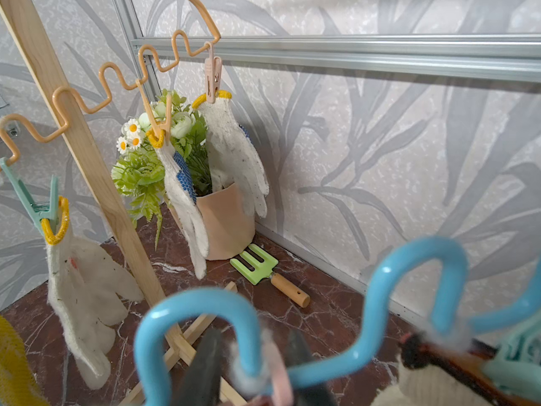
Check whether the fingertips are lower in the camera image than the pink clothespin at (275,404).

No.

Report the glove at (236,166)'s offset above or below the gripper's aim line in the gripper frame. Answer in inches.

The gripper's vertical error to the glove at (236,166), expressed in its own frame, is 4.1 inches down.

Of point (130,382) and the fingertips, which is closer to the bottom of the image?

Point (130,382) is nearer the bottom of the image than the fingertips.

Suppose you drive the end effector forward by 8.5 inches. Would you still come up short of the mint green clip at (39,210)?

No

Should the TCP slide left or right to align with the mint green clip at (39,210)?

Relative to the end effector, the mint green clip at (39,210) falls on the left.

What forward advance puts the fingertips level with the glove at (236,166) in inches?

The forward distance from the fingertips along the approach axis to the glove at (236,166) is 14.4 inches.

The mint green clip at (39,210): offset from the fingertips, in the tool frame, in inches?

Measured from the fingertips in the tool frame, the mint green clip at (39,210) lies 7.8 inches to the left, 2.1 inches down and 6.3 inches forward.

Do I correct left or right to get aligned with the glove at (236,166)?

To bring the tool in line with the glove at (236,166), nudge it left.

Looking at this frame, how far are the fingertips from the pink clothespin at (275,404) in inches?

Distance from the claw tips to the pink clothespin at (275,404) is estimated at 1.0 inches.

